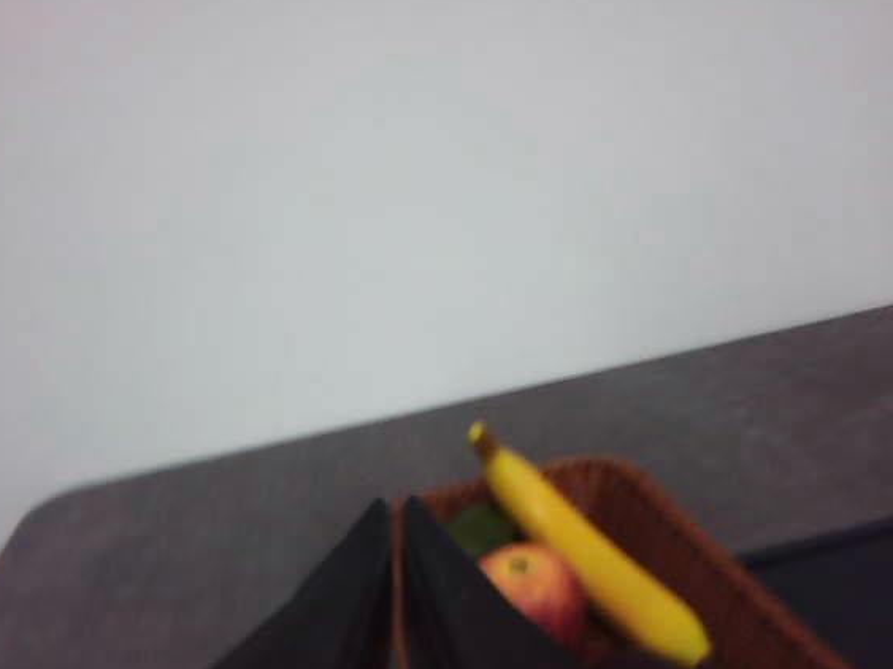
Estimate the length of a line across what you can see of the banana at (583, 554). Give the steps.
True span ≈ 18.1 cm
Edges: (479, 459), (702, 664)
Apparent span = √((702 - 479)² + (664 - 459)²) = 303 px
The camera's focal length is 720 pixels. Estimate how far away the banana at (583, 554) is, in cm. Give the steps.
Distance = focal length · true span / apparent span = 720 · 18.1 / 303 = 43.0 cm
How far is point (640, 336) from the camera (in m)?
0.836
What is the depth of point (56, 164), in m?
0.653
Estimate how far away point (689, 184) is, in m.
0.784
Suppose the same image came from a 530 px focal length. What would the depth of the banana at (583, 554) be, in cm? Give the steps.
Distance = focal length · true span / apparent span = 530 · 18.1 / 303 = 31.7 cm
